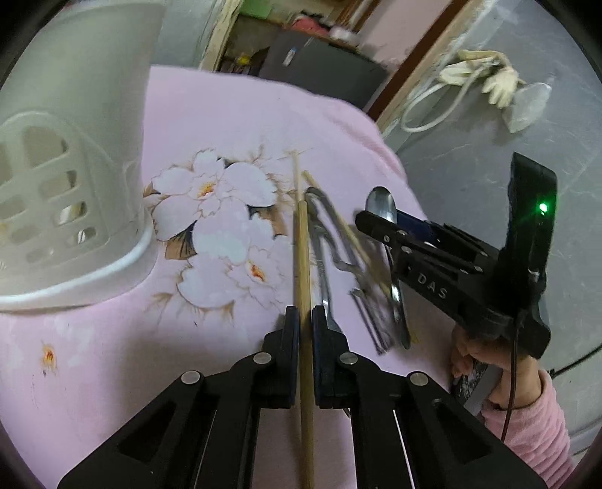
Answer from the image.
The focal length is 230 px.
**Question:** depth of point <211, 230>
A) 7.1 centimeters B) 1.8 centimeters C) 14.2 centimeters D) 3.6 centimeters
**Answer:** C

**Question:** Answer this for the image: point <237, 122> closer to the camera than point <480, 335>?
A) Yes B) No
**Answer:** B

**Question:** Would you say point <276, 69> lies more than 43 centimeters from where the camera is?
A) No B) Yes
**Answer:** B

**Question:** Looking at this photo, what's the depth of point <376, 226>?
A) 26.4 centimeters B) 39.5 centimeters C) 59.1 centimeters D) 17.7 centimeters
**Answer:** D

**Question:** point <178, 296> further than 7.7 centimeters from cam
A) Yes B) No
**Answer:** A

